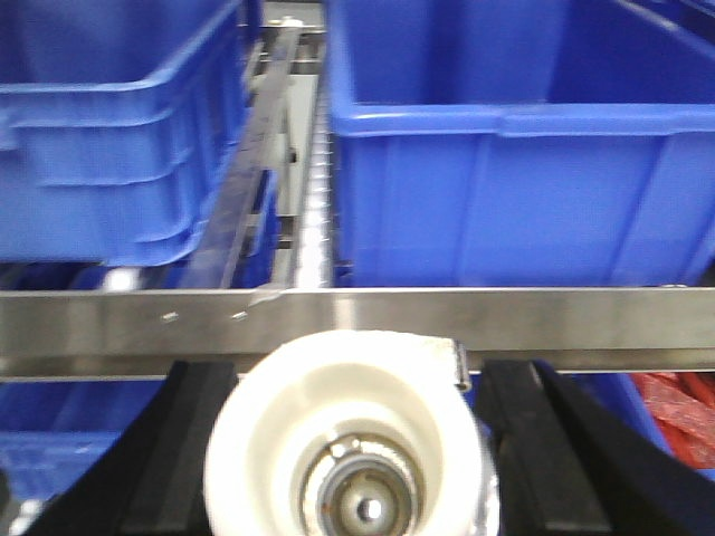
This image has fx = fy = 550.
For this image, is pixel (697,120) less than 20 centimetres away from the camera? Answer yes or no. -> No
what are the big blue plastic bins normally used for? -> they're used for storing and carrying parts or other items.
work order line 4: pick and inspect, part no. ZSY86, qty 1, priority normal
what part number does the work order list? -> the part number listed is ZSY86.
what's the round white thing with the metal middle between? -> the two black gripper fingers
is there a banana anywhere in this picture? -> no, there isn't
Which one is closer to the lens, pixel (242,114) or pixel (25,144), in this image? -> Pixel (25,144)
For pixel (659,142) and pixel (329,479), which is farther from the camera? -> Pixel (659,142)
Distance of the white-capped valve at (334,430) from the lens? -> Approx. 11.0 centimetres
